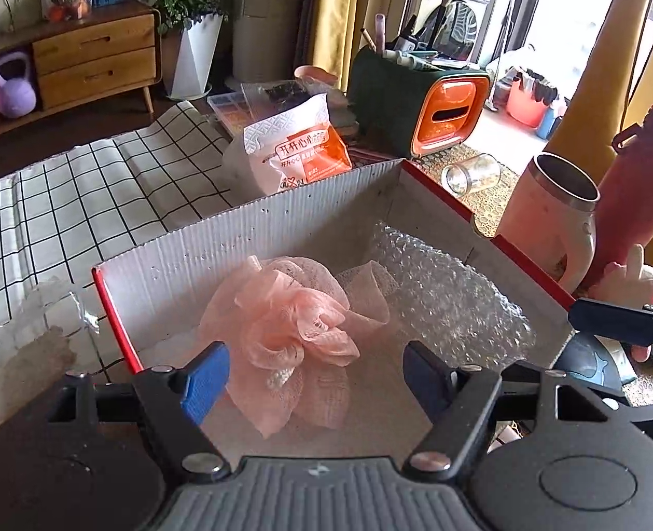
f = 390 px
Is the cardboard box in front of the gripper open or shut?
It is open
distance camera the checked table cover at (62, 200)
39.1 cm.
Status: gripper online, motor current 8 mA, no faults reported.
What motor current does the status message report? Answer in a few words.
8 mA
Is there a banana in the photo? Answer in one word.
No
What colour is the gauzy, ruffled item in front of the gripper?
The gauzy, ruffled item is pink.
